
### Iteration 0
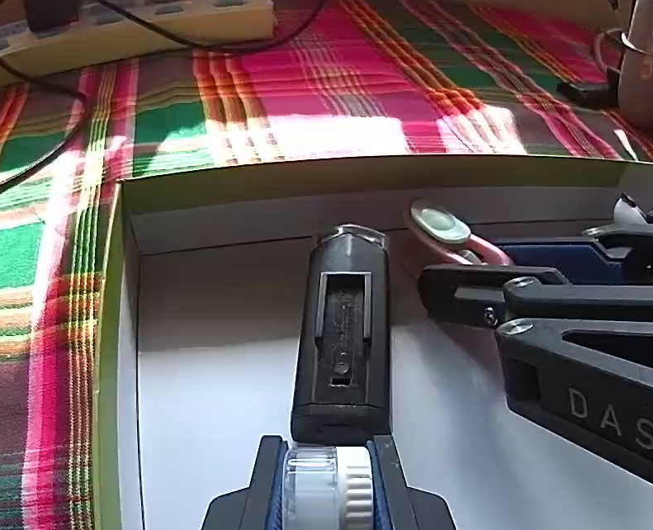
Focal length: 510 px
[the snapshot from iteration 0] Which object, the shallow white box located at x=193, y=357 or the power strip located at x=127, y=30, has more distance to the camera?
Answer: The power strip.

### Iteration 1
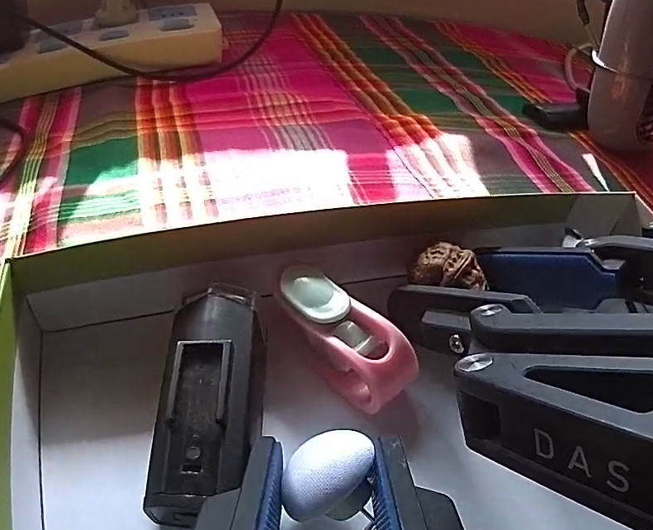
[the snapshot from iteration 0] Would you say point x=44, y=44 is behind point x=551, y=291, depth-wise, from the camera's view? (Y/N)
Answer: Y.
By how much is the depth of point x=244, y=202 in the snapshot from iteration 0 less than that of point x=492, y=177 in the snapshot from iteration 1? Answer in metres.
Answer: 0.086 meters.

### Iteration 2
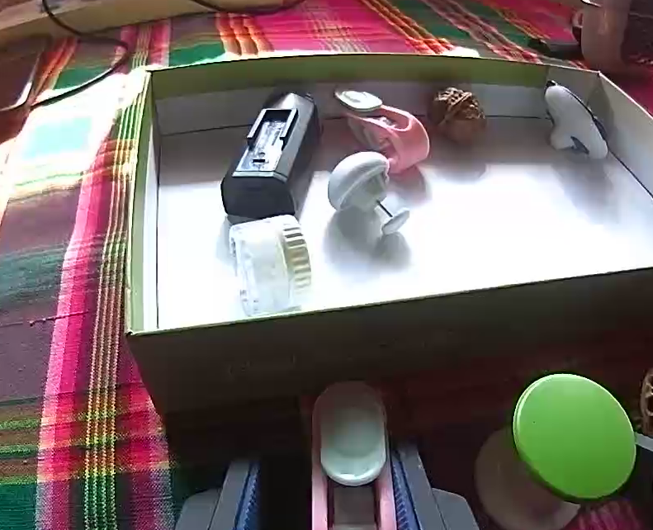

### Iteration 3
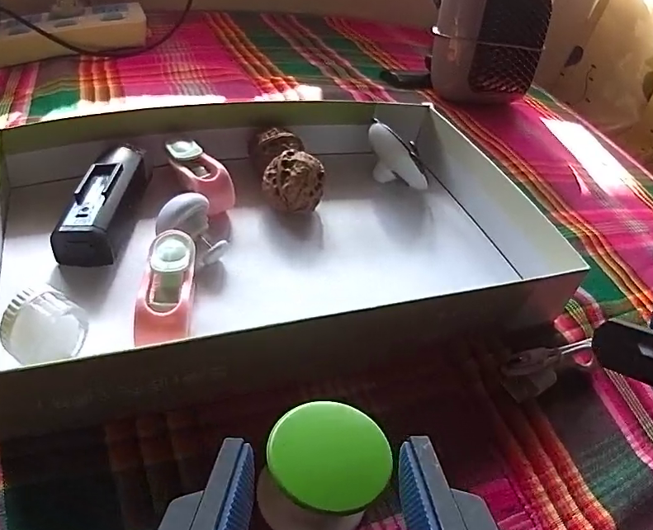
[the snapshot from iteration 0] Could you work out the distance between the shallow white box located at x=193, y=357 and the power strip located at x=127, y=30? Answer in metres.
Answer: 0.252 meters.
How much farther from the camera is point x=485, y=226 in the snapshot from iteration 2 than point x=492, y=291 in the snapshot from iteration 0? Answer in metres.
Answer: 0.061 meters.
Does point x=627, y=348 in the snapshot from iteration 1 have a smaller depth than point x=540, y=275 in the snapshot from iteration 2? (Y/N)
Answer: Y.
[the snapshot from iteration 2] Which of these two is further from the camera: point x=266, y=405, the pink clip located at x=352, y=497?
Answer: Point x=266, y=405.
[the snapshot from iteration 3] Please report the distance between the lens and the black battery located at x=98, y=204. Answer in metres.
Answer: 0.191 meters.
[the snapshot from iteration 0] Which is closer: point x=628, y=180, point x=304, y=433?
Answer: Point x=304, y=433.
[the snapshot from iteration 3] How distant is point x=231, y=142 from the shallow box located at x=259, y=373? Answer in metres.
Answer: 0.146 meters.
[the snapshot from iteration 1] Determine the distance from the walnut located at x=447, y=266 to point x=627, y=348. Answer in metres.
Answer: 0.078 meters.
